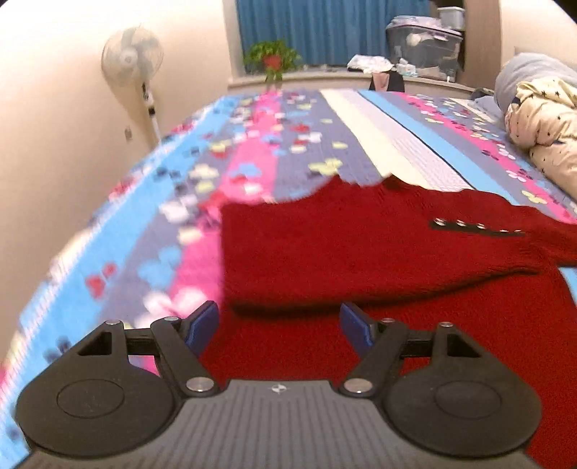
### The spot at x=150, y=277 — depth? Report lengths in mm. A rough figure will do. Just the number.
326

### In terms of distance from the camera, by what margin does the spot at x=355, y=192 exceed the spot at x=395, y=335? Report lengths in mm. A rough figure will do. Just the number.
324

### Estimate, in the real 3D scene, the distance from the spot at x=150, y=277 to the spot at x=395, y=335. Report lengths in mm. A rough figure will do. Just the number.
324

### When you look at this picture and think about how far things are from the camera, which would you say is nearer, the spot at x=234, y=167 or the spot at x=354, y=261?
spot at x=354, y=261

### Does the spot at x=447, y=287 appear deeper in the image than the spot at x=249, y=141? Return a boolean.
false

